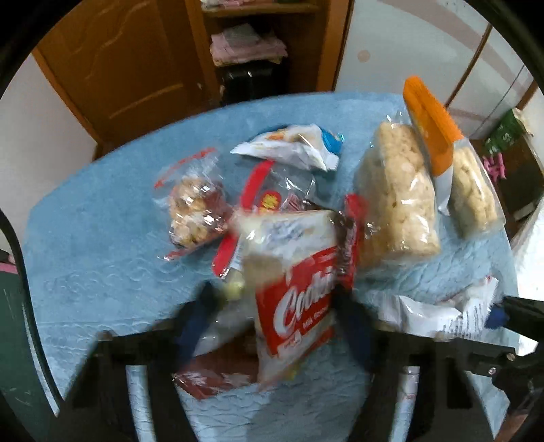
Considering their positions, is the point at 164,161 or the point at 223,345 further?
the point at 164,161

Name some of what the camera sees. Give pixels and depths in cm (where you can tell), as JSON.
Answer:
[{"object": "wooden wardrobe", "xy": [135, 61]}, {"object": "red-edged clear packet", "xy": [272, 193]}, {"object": "blue cloth", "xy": [101, 238], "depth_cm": 12.9}, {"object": "brown packet", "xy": [217, 374]}]

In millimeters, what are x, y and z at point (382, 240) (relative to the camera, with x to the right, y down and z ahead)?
(53, 5, 88)

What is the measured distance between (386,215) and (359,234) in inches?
0.94

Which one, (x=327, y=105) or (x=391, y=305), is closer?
(x=391, y=305)

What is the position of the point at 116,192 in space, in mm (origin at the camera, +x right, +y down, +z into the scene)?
(-132, -33, 142)

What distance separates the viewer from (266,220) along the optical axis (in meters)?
0.083

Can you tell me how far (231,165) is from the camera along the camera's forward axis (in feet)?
0.476

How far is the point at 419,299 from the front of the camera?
112 millimetres

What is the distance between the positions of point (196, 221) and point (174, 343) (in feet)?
0.202

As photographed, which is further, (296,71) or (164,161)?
(296,71)

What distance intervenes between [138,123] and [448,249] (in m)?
1.524

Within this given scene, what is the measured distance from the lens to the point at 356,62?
1.475ft

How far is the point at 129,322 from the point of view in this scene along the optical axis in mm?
110

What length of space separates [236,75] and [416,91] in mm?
776

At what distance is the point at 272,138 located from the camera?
13.1cm

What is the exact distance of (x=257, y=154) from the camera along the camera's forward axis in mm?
135

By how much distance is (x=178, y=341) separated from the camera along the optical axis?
6.6 centimetres
